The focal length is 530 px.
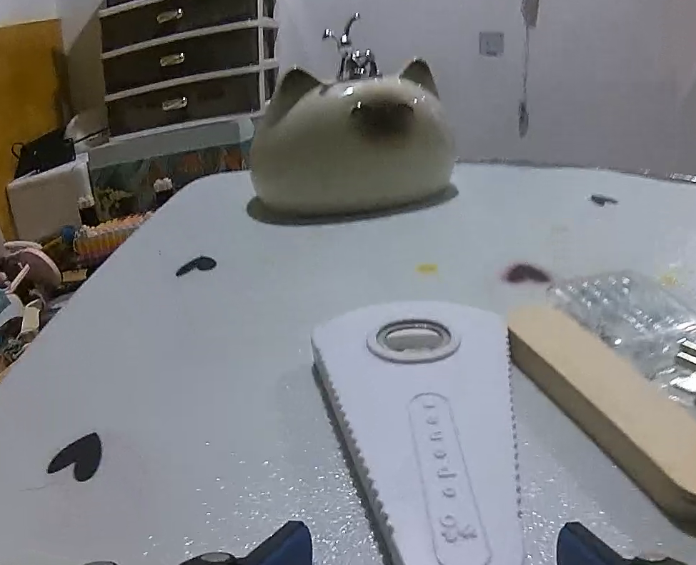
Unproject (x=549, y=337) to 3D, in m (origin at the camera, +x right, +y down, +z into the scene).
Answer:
(0.094, 0.024, 0.236)

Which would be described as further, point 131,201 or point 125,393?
point 131,201

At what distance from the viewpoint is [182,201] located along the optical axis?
1.751ft

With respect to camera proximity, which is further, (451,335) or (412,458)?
(451,335)

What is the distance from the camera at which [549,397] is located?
0.220m

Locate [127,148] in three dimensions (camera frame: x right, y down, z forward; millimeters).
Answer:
(-443, -286, 989)

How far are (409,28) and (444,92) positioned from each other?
0.178 meters

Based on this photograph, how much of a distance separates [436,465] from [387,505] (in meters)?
0.024

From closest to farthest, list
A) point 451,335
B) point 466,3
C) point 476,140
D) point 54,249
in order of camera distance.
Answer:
point 451,335, point 54,249, point 466,3, point 476,140

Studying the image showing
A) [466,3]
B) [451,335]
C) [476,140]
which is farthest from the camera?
[476,140]

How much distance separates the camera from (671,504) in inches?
6.01

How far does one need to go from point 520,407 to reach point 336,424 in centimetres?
7.9

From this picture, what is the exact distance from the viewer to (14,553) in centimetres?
16.4

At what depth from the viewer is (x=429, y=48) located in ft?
3.788

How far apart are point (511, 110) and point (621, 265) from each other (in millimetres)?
964

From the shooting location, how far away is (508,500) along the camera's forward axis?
0.153 metres

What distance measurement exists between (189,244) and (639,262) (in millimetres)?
342

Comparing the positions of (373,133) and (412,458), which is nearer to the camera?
(412,458)

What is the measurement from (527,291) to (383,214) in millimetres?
161

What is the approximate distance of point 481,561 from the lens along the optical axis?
0.133 meters

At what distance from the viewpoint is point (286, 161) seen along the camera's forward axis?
1.391ft

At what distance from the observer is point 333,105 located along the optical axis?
411mm

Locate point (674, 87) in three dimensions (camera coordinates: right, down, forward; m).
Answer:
(0.768, -0.540, 1.098)
